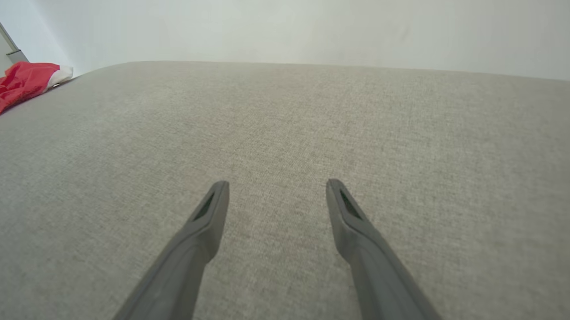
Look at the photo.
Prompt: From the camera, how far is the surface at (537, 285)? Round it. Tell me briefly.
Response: 0.07 m.

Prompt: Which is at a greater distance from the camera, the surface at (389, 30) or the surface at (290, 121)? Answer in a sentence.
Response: The surface at (389, 30) is deeper.

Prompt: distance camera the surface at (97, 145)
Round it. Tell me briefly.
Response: About 0.18 m.

